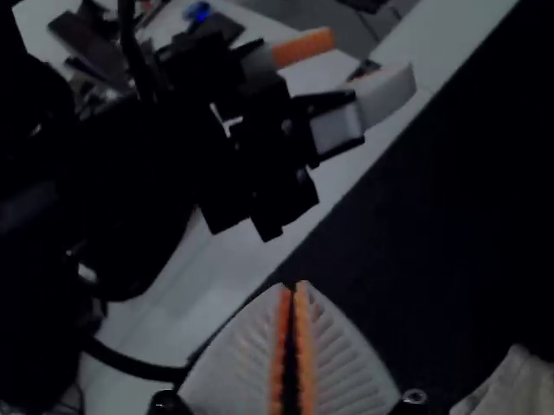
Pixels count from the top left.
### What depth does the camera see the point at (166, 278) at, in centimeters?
76.6 cm

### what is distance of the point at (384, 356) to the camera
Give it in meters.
0.395 m

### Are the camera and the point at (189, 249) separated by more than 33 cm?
Yes

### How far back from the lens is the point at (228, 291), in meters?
0.621 m

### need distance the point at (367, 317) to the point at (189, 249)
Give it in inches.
15.8 in

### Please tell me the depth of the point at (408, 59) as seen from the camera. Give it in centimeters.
59.7 cm

